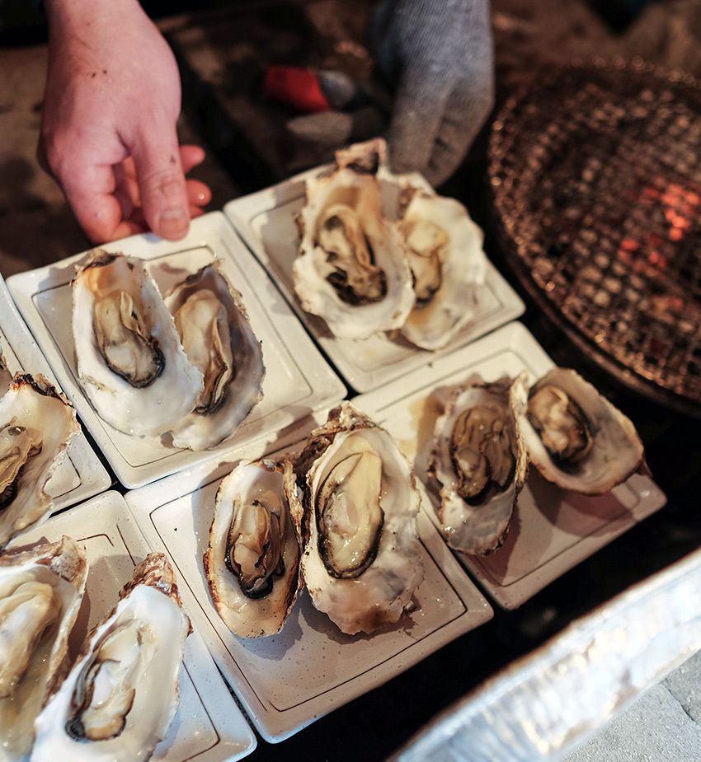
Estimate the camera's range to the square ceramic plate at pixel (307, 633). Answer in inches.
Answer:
21
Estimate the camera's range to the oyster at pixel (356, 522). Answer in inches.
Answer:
22
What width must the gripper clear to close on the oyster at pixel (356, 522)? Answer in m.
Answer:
0.06
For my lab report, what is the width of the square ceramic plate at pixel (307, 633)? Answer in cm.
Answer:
16
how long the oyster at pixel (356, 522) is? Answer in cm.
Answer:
12
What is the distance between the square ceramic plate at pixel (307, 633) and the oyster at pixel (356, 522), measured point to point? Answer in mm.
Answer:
60
